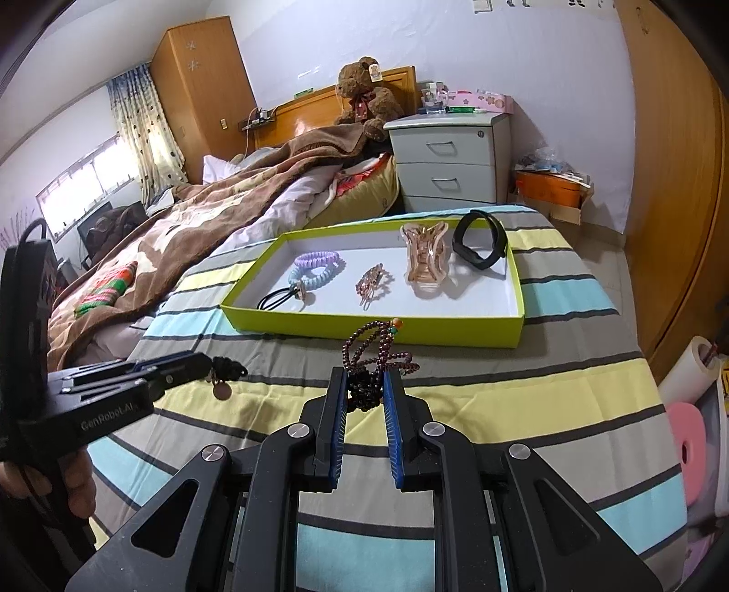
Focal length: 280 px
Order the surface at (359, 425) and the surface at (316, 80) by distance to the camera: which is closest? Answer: surface at (359, 425)
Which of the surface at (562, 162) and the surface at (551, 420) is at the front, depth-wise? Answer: surface at (551, 420)
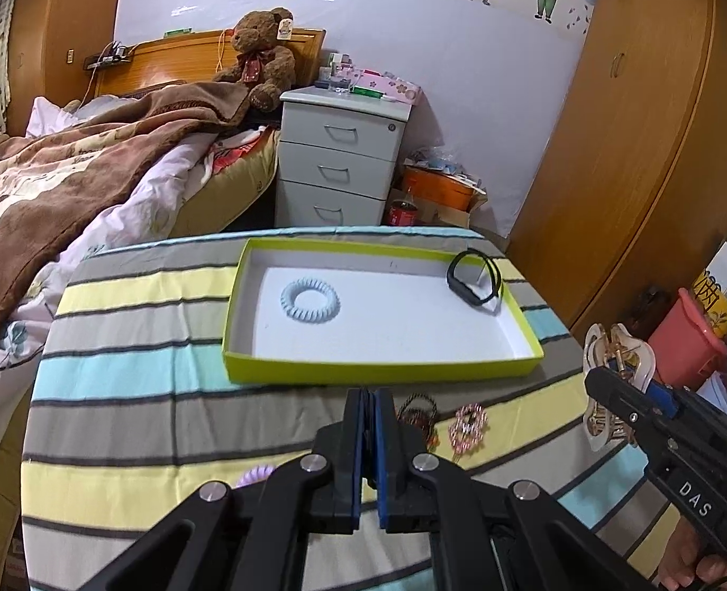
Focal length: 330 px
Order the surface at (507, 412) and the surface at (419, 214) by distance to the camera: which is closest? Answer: surface at (507, 412)
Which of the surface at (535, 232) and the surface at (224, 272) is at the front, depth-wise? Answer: surface at (224, 272)
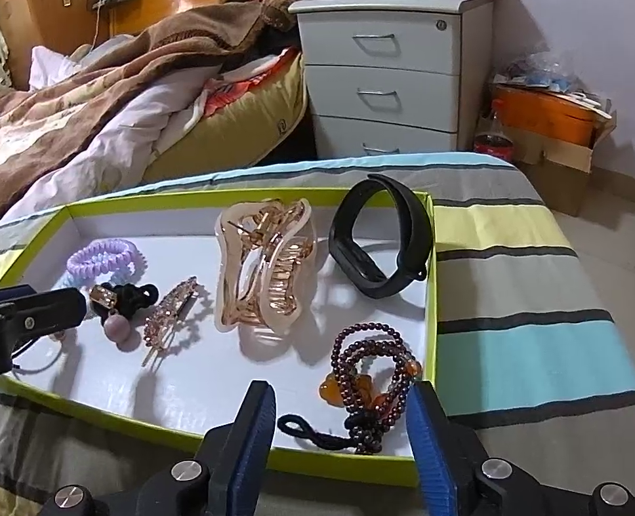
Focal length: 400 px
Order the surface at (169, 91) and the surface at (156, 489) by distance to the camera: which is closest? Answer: surface at (156, 489)
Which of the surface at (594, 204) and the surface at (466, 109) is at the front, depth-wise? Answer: surface at (466, 109)
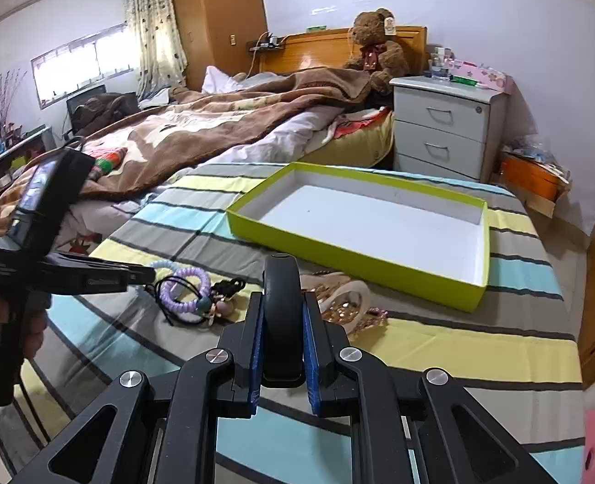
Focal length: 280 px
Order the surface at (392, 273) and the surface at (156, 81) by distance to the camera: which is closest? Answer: surface at (392, 273)
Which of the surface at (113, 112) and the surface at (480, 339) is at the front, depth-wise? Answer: surface at (480, 339)
